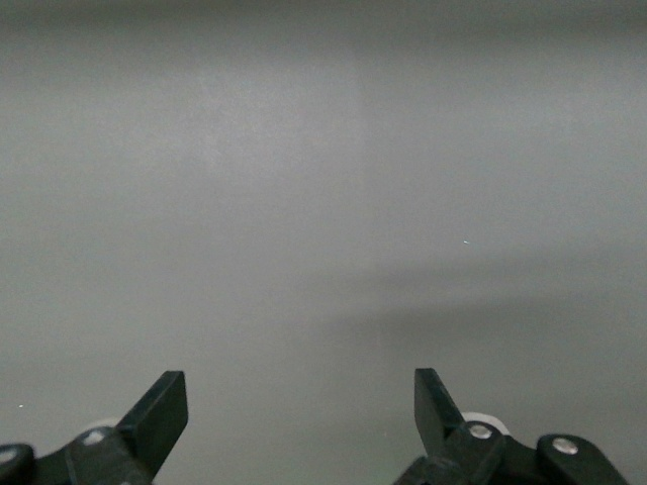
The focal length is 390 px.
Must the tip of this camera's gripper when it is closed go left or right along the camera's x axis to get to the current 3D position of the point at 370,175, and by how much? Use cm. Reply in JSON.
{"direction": "right", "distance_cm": 7.2}

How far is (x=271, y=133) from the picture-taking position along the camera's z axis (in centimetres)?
54.4

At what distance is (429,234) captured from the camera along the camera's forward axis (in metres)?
0.57

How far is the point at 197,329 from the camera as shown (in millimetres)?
587

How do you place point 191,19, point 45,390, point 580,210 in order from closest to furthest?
point 191,19
point 580,210
point 45,390

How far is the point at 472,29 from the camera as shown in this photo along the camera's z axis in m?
0.53

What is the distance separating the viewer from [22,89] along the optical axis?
533 mm

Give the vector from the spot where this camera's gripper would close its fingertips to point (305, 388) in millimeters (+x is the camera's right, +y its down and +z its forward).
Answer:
(-22, 156, 439)

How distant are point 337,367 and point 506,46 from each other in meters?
0.52

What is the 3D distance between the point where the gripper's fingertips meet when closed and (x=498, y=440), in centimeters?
8.4

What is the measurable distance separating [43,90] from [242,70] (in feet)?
0.90

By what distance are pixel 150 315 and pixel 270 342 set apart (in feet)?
0.60

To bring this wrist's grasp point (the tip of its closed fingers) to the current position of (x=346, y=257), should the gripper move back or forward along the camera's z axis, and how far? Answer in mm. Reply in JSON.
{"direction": "forward", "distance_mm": 407}

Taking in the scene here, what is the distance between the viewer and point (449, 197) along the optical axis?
55.9 cm

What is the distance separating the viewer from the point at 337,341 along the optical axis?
1.940ft

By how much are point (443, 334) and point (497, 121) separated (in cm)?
31.8

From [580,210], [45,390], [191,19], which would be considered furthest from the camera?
[45,390]

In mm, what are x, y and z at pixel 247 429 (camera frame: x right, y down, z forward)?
(-125, 288, 613)

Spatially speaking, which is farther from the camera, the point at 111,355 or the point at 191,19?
the point at 111,355

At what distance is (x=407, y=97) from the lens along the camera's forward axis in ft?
1.76

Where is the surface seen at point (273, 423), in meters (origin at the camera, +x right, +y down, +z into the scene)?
(-0.083, 0.278, 0.612)

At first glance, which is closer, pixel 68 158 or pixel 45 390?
pixel 68 158

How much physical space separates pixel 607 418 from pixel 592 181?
1.232ft

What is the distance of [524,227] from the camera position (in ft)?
1.86

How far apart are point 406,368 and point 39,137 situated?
2.054 feet

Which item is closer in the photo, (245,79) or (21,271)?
(245,79)

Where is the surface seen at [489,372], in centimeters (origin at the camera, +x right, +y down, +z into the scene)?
(25.1, 19.4, 60.1)
